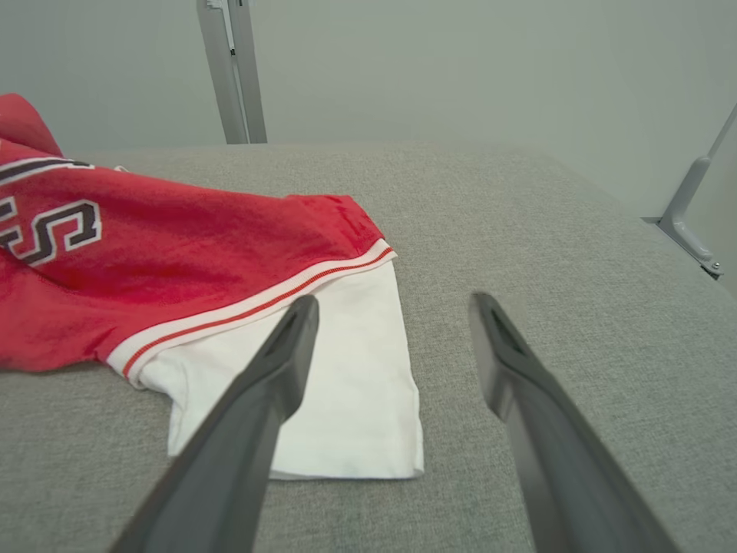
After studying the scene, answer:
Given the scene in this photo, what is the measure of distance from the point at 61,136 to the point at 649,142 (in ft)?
3.752

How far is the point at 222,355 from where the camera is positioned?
0.188m

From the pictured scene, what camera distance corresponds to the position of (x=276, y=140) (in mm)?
719

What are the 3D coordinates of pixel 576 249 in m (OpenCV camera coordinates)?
(0.161, -0.021, 0.288)

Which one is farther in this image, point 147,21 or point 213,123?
point 213,123

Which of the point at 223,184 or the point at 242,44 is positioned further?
the point at 242,44

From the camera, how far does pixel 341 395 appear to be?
0.594 ft

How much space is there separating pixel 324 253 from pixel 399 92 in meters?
0.561

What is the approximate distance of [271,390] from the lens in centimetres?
7.8

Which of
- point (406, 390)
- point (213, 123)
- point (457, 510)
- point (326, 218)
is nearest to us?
point (457, 510)

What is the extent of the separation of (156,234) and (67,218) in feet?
0.141

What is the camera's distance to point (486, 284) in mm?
248

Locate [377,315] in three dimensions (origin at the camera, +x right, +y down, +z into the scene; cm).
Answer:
(0.5, 2.2, 21.4)

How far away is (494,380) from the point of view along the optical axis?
0.271ft

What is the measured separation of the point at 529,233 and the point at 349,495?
23.3cm

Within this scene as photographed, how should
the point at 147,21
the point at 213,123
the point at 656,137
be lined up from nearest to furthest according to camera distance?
the point at 147,21 → the point at 213,123 → the point at 656,137

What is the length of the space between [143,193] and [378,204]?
0.571 feet

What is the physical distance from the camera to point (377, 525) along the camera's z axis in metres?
0.149

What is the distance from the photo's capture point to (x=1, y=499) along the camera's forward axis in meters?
0.146

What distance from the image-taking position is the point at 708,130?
30.08 inches

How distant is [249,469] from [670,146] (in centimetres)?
103.5

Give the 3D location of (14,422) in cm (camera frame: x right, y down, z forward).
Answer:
(-15.8, 6.5, 16.6)

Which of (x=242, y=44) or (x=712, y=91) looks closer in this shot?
(x=242, y=44)
